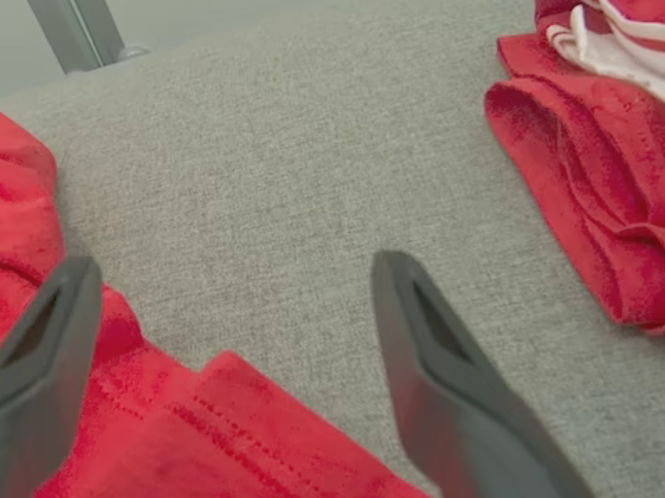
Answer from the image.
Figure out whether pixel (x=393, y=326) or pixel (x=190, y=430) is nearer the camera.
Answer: pixel (x=393, y=326)
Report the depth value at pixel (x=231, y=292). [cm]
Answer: roughly 21.1 cm
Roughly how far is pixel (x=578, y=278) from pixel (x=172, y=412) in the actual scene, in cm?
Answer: roughly 11.2 cm
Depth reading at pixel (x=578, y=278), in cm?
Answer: roughly 19.5 cm
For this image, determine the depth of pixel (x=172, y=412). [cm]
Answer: roughly 15.2 cm
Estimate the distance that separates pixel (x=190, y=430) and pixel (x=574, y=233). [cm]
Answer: roughly 11.7 cm
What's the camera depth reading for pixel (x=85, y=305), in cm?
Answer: roughly 9.4 cm
